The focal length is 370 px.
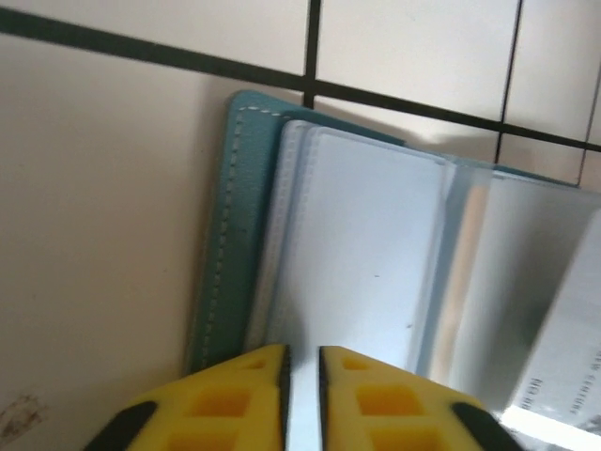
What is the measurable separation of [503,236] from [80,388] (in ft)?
0.433

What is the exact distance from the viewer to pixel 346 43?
97mm

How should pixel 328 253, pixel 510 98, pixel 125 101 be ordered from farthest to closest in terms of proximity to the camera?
pixel 510 98, pixel 328 253, pixel 125 101

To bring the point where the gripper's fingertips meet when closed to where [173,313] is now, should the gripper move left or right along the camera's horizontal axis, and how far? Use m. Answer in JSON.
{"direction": "left", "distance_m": 0.029}

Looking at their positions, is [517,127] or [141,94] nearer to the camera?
[141,94]

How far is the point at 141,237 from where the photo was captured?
7.5 centimetres

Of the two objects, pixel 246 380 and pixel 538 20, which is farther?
pixel 538 20

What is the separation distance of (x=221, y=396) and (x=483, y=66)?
0.457ft

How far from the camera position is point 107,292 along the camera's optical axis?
74 mm

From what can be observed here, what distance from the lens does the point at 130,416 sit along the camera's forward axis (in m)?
0.061

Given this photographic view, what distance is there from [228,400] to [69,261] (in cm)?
4.0

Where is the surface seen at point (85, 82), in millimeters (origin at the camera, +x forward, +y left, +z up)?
(65, 38, 26)

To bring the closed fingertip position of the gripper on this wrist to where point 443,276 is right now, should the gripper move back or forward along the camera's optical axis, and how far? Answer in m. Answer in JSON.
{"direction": "forward", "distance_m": 0.033}

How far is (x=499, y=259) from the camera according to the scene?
0.132m

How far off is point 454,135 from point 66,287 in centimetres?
12.7

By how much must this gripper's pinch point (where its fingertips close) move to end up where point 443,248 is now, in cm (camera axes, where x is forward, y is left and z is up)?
(3.0, -4.7, 2.7)

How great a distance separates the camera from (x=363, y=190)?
0.093 metres

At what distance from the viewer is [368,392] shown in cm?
7.1

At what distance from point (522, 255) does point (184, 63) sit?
0.125 m

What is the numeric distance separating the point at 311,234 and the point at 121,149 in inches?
1.76

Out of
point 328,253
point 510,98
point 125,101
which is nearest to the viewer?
point 125,101

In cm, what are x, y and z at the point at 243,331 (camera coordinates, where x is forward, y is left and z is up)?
(9.1, 1.3, -2.5)

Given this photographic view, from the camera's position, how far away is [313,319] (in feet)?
0.315

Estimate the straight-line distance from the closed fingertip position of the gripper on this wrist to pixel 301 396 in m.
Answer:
0.012

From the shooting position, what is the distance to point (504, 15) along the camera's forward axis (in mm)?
138

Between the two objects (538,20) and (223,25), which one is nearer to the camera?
(223,25)

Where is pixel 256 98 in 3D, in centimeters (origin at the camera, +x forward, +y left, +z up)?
(8.1, 0.9, 2.8)
